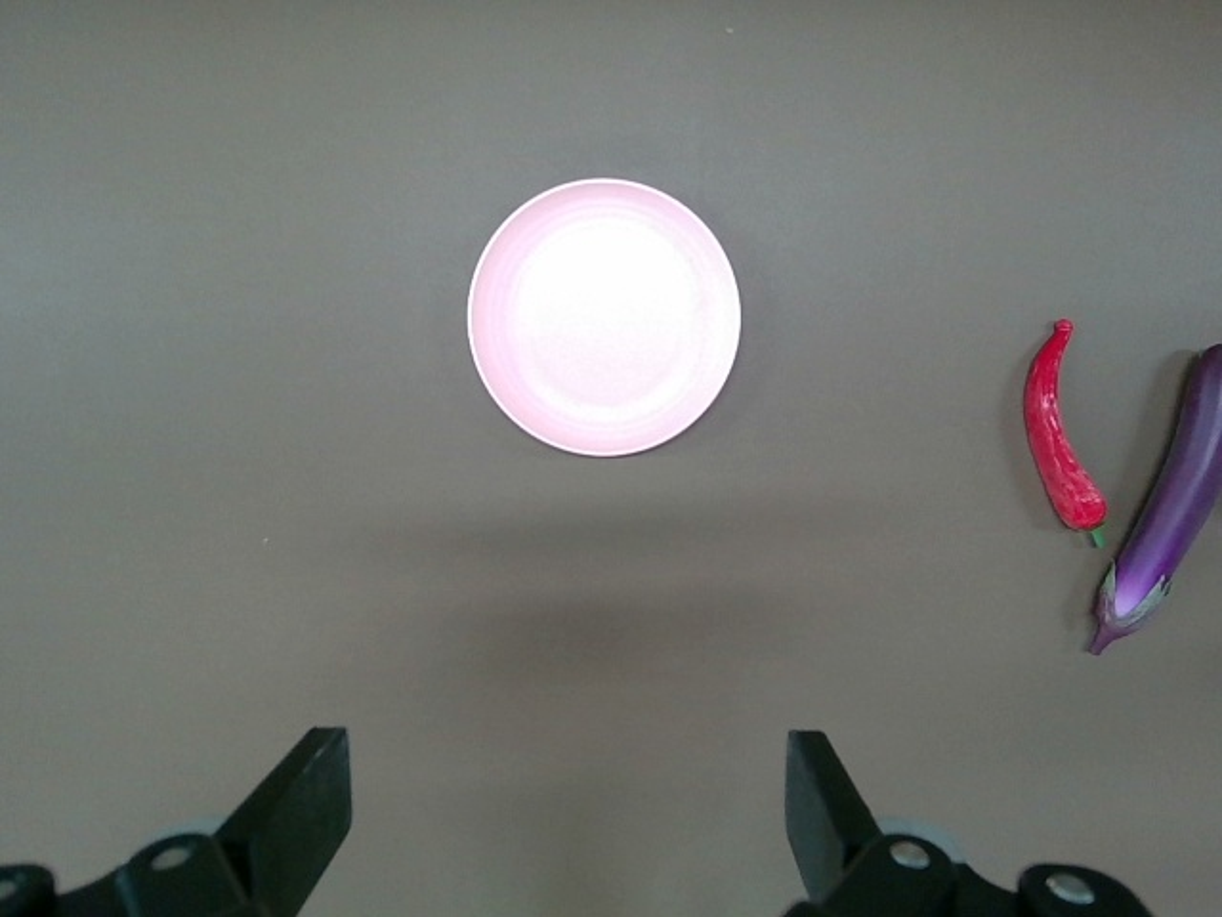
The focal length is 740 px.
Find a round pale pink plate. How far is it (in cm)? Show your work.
Position in the image: (604, 316)
Edges: (604, 180), (604, 455)
Size in the image = 455 - 180 = 275 px
Physical size ~ 19.9 cm
Depth = focal length * physical size / size in the image = 740 * 19.9 / 275 = 53.5 cm
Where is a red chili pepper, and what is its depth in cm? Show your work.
Position in the image: (1079, 505)
Edges: (1043, 346), (1077, 528)
Size in the image = sqrt((1077 - 1043)**2 + (528 - 346)**2) = 185 px
Physical size ~ 14.3 cm
Depth = focal length * physical size / size in the image = 740 * 14.3 / 185 = 57.2 cm
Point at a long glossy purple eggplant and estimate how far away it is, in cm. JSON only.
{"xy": [1186, 491], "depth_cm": 53.8}
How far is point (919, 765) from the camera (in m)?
0.615
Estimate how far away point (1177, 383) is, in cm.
56.0
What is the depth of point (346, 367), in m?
0.562
